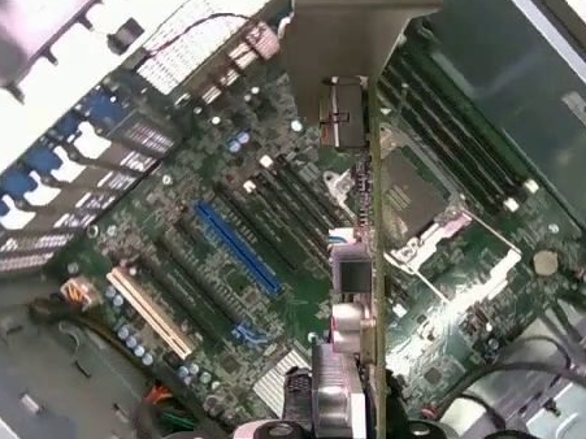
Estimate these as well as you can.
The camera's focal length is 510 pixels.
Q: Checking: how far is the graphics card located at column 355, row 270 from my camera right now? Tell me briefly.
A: The graphics card located at column 355, row 270 sits 127 millimetres from the camera.
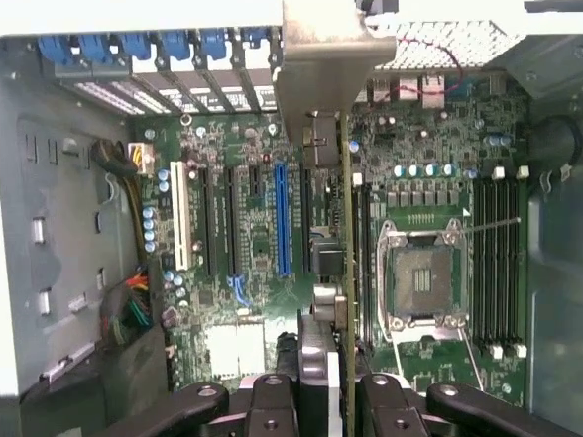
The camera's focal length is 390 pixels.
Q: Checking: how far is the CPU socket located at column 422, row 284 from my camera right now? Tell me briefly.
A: The CPU socket located at column 422, row 284 sits 324 millimetres from the camera.
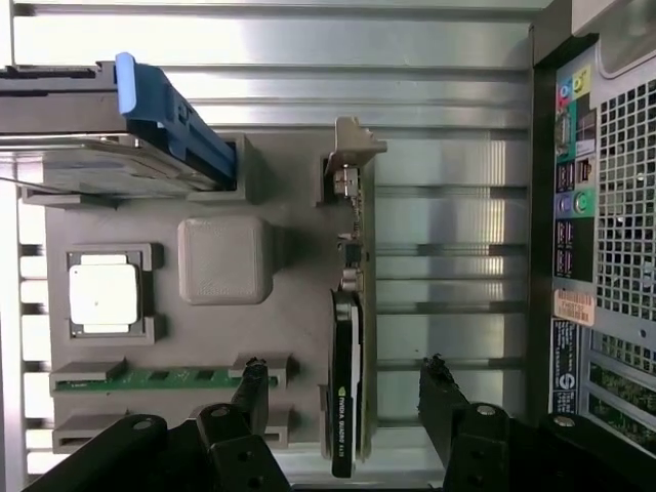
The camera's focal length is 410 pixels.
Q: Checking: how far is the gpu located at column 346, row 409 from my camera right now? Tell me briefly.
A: The gpu located at column 346, row 409 sits 196 millimetres from the camera.
